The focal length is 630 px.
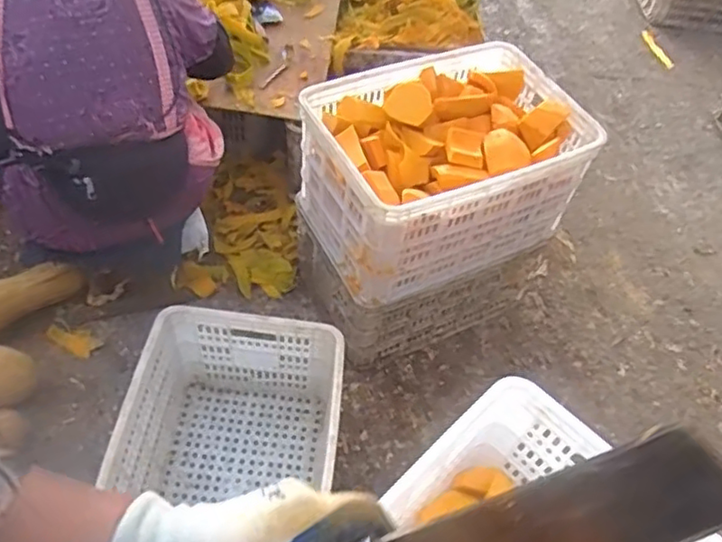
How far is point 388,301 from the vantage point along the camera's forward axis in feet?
4.452

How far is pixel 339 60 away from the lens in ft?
6.753

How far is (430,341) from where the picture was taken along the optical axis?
5.377 ft

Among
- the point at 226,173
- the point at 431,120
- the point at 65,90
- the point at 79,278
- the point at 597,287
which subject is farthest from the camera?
the point at 226,173

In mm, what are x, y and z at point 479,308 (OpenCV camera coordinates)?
(311, 98, 1653)

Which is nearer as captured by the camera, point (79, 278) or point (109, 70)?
point (109, 70)

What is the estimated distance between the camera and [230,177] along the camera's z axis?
202.7 cm

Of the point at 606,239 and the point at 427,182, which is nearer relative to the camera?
the point at 427,182

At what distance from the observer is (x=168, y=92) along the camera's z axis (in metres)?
1.262

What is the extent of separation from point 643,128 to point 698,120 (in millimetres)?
255

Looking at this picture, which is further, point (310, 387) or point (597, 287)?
point (597, 287)

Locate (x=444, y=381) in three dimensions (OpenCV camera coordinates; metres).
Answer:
(0.210, 0.278, 1.589)

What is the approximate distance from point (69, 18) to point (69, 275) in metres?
0.667

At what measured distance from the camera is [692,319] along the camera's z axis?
1.764m

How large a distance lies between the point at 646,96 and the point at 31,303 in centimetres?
233.1

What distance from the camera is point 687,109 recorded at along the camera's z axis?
2.488 metres

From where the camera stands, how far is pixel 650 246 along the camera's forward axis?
194.4 cm

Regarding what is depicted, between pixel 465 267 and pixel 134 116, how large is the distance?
75.9 cm

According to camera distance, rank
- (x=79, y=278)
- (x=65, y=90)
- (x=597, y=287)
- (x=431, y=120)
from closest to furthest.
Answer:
1. (x=65, y=90)
2. (x=431, y=120)
3. (x=79, y=278)
4. (x=597, y=287)

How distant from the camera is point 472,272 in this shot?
4.741 ft

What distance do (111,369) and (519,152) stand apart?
1.070 metres

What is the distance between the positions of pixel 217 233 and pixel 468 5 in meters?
1.274

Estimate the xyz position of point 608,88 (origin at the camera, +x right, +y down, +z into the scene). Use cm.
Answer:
(99.8, -73.2, 254.3)
